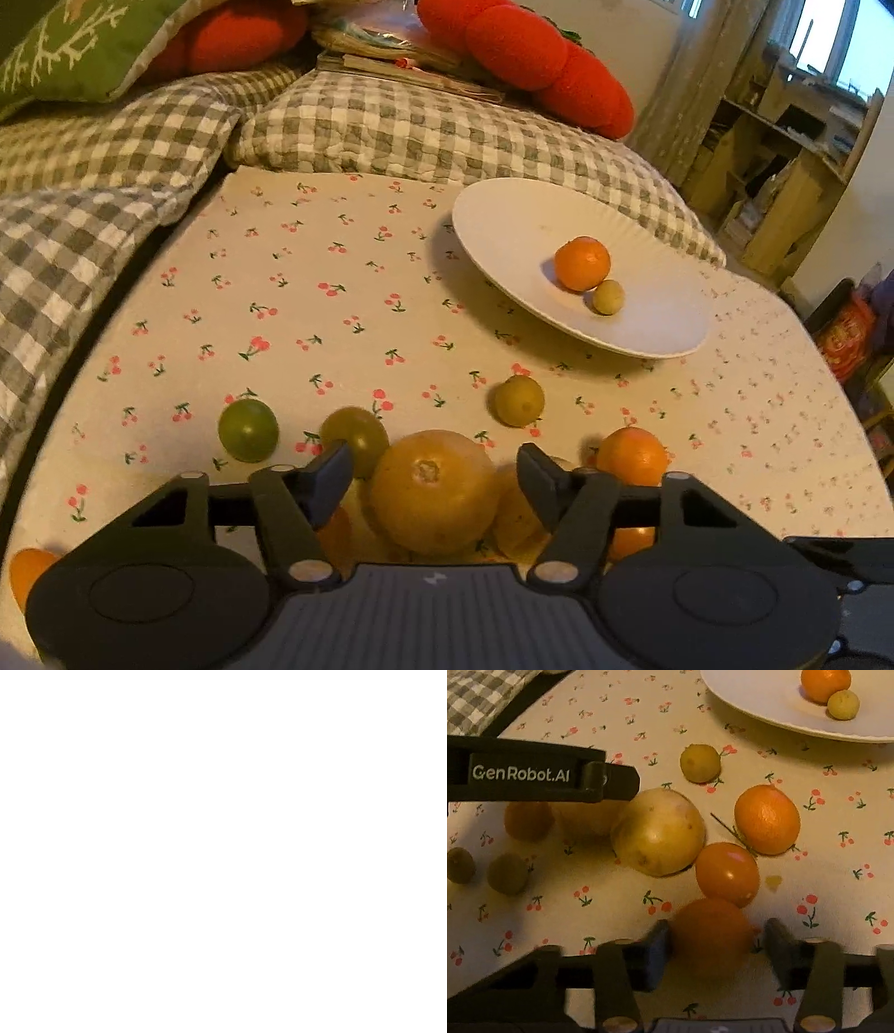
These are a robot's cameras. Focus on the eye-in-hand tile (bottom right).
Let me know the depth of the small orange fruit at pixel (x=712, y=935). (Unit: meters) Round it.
~0.12 meters
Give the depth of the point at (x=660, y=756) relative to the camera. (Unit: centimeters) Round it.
~25 centimeters
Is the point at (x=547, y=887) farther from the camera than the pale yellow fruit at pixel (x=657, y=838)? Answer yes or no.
yes
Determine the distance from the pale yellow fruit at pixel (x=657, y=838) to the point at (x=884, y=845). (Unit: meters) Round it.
~0.13 meters
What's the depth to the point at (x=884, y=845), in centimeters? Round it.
~17 centimeters
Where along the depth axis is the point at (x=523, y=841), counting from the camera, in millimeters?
~221 millimeters
